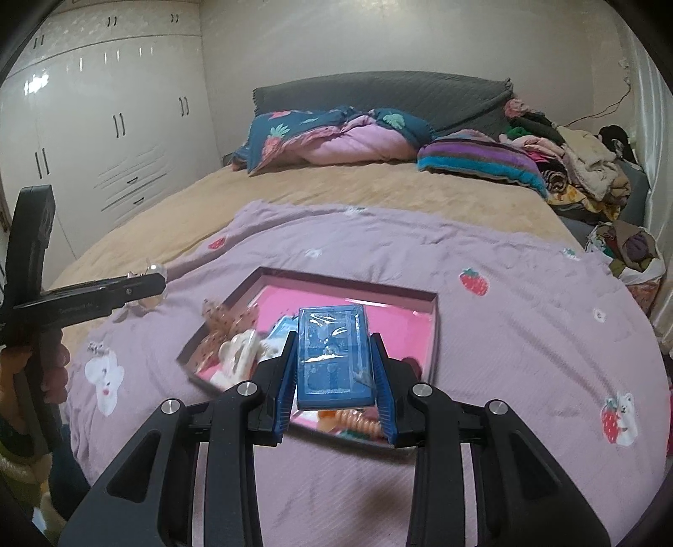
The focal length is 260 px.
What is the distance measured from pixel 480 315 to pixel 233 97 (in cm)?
290.1

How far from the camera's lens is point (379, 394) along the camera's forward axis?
0.09 m

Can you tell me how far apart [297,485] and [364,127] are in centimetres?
138.8

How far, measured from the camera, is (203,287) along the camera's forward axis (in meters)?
0.45

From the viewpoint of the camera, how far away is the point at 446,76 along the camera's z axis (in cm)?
140.3

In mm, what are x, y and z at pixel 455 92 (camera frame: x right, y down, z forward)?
(892, -1358, 1389)

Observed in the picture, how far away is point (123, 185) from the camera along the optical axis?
5.189ft

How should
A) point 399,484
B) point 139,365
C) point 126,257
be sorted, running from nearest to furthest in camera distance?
point 399,484, point 139,365, point 126,257

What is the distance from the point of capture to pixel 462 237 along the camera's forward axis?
0.53 meters

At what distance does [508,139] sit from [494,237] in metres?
1.42

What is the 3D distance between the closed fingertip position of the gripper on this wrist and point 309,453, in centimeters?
17.3

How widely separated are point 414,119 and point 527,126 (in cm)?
83.9

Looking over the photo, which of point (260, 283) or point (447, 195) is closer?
point (260, 283)

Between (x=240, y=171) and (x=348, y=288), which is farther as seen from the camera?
(x=240, y=171)

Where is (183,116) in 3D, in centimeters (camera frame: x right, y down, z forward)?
(-155.2, -164.6, 194.6)

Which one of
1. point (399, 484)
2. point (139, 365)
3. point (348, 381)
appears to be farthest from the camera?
point (139, 365)

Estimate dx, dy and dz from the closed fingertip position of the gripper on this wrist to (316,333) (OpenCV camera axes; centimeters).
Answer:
(-0.8, -1.3, -2.5)

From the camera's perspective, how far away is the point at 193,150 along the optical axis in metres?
2.22

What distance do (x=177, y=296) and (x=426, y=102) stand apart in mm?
1969

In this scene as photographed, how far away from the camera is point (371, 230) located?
0.58 meters

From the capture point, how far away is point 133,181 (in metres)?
1.67

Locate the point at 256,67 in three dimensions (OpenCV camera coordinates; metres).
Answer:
(-0.758, -2.040, 1.827)

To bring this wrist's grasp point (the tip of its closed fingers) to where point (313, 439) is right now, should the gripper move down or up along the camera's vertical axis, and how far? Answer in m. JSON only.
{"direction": "down", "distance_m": 0.134}

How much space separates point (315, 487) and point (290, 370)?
199 millimetres

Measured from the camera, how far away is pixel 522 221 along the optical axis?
0.60m

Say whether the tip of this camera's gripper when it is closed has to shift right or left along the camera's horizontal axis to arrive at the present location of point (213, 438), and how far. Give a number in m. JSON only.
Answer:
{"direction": "left", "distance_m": 0.032}

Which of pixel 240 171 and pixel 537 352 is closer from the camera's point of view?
pixel 537 352
